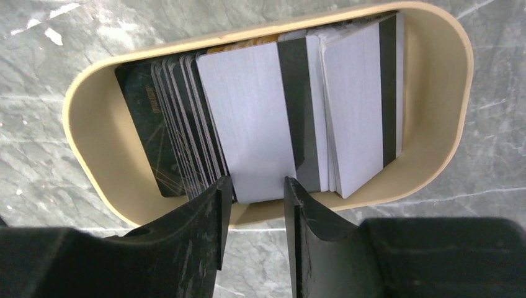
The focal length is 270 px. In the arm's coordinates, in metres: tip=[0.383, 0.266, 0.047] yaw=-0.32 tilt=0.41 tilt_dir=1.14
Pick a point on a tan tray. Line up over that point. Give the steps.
Tan tray: at (101, 133)
Spot straight below the gripper: (257, 181)
Error right in the picture ~ -0.084 m
Error up in the picture ~ 0.026 m
Picture right, in the arm's axes = (cos(yaw), sin(yaw)) = (cos(-0.32), sin(-0.32)) = (0.949, -0.315)
Picture up, in the arm's axes = (-sin(yaw), cos(yaw)) = (0.315, 0.949)
Move = error right * picture right + error up * picture up = -0.084 * (0.949, -0.315) + 0.026 * (0.315, 0.949) = (-0.072, 0.051) m
Target = tip + move = (0.383, 0.266) + (-0.072, 0.051) = (0.311, 0.317) m
Distance to move = sqrt((-0.072)**2 + 0.051**2) = 0.088 m
Already lined up (within 0.02 m)? 0.088 >= 0.02, so no
